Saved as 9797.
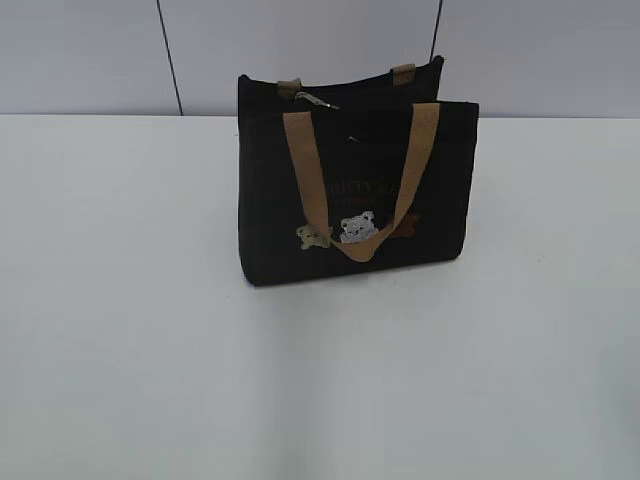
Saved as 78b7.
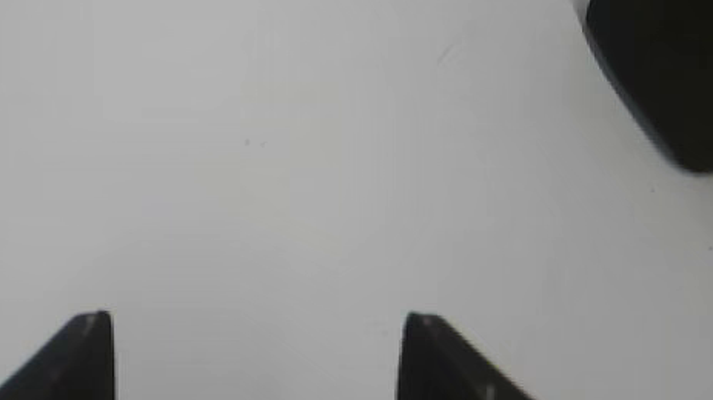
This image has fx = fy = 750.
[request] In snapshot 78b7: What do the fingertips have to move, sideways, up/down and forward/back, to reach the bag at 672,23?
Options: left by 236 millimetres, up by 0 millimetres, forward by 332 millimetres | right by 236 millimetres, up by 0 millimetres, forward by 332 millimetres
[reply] right by 236 millimetres, up by 0 millimetres, forward by 332 millimetres
